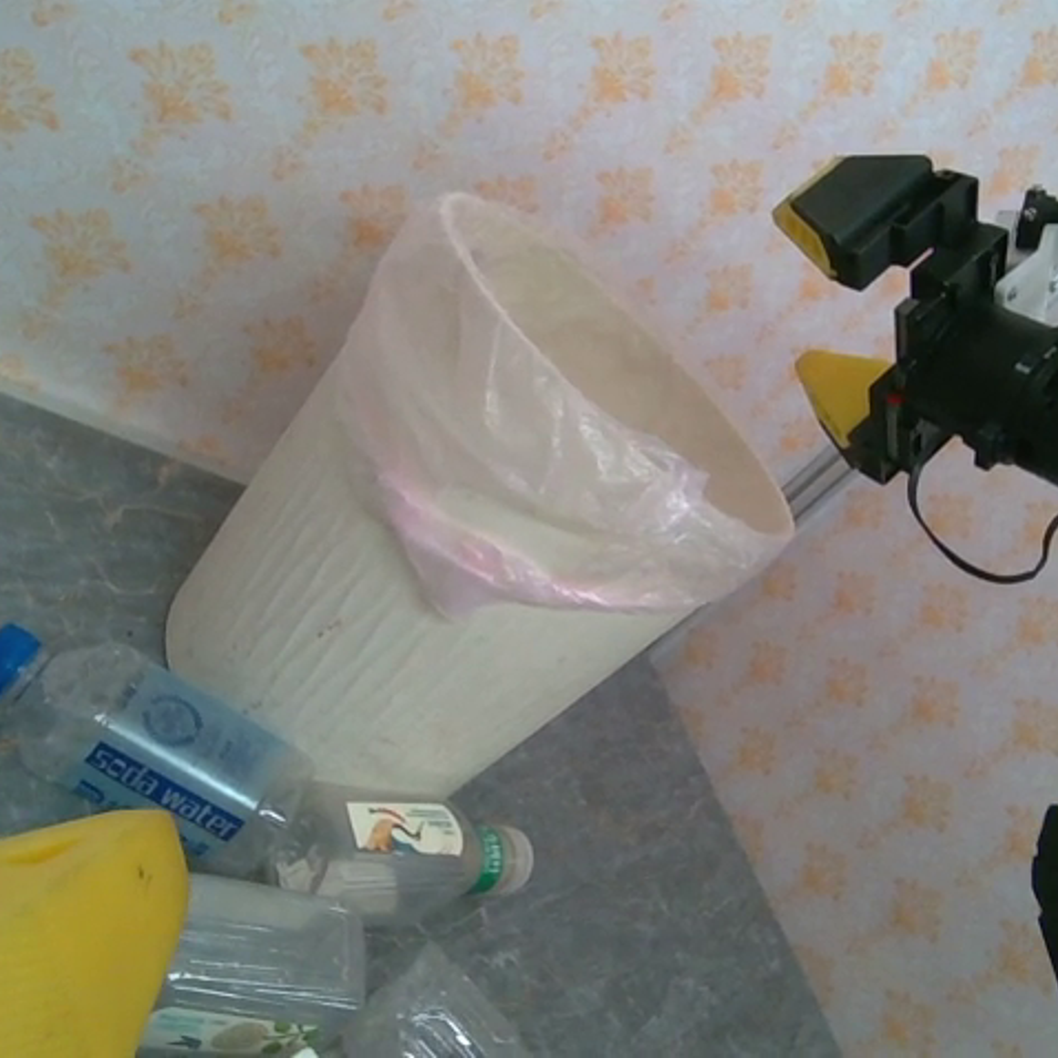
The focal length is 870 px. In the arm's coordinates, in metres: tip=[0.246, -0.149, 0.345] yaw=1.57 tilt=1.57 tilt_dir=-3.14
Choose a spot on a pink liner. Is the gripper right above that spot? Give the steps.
Pink liner: at (561, 527)
Where the gripper would land: below the image
Error right in the image ≈ 0.046 m
Error up in the image ≈ 0.264 m
Image right, in the arm's axes = (cos(yaw), sin(yaw)) = (cos(1.57), sin(1.57)) = (0.001, 1.000)
Image up, in the arm's axes = (-sin(yaw), cos(yaw)) = (-1.000, 0.001)
Move = error right * image right + error up * image up = 0.046 * (0.001, 1.000) + 0.264 * (-1.000, 0.001) = (-0.264, 0.046) m
Goal = tip + move = (0.246, -0.149) + (-0.264, 0.046) = (-0.018, -0.103) m
Distance to move = sqrt((-0.264)^2 + 0.046^2) = 0.268 m
Lined up (within 0.02 m)? 0.268 >= 0.02, so no
